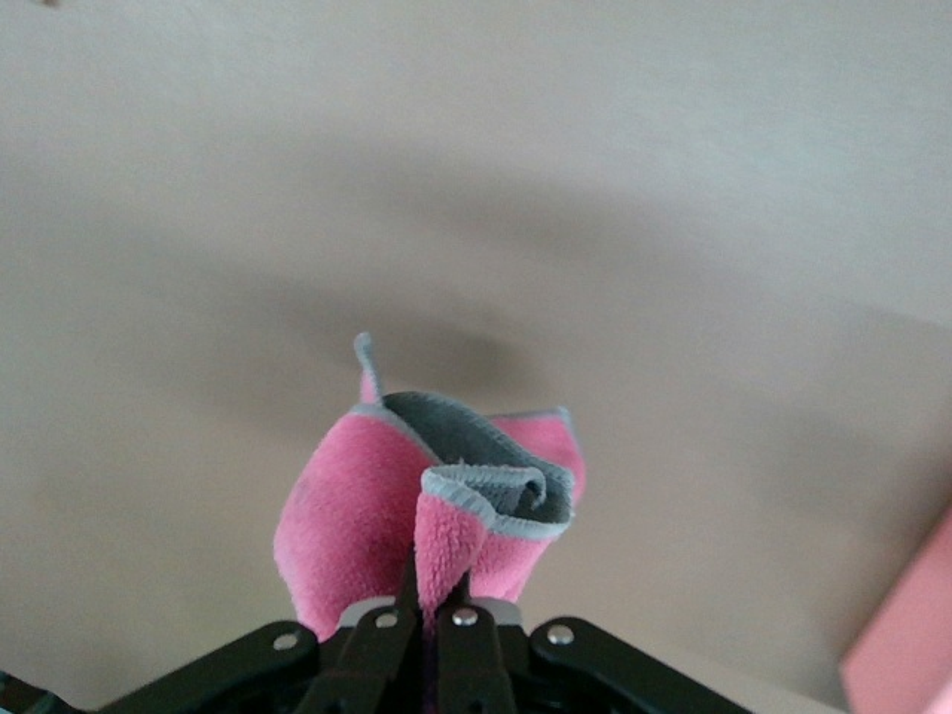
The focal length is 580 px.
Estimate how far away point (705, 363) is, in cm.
42.6
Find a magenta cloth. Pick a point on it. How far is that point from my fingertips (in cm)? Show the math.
Where the fingertips would meet: pixel (441, 569), depth: about 16.4 cm
Magenta cloth: pixel (435, 476), depth: about 14.5 cm
Ahead = object depth - fingertip depth = 14.5 - 16.4 = -1.9 cm
Right of the fingertips: about 0.0 cm
Down from the fingertips: about -3.0 cm
Distance = sqrt(ahead^2 + right^2 + down^2) = sqrt((-1.9)^2 + 0.0^2 + (-3.0)^2) = 3.6 cm
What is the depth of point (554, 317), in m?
0.44
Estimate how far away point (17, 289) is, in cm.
57.6
